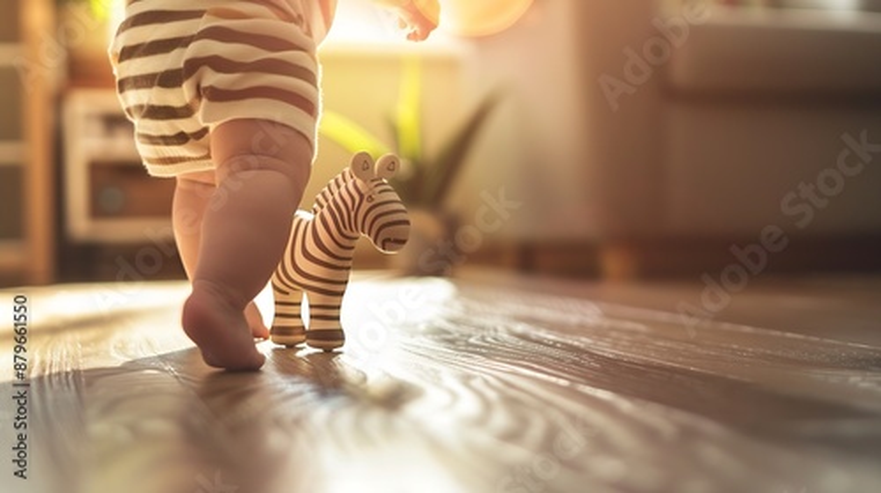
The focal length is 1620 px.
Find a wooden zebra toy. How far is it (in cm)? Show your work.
Position in the image: (335, 249)
Endpoints: (282, 344), (386, 155)
Span in the image = √((386 - 282)² + (344 - 155)²) = 216 px
True span ≈ 17.4 cm
Depth = focal length · true span / span in the image = 1620 · 17.4 / 216 = 130.5 cm
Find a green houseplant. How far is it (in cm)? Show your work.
Position in the image: (418, 168)
Endpoints: (404, 60), (439, 273)
Span in the image = √((439 - 404)² + (273 - 60)²) = 216 px
True span ≈ 37.2 cm
Depth = focal length · true span / span in the image = 1620 · 37.2 / 216 = 279.0 cm
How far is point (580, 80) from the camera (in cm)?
258.6
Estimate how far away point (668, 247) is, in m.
2.642
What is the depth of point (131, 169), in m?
3.373
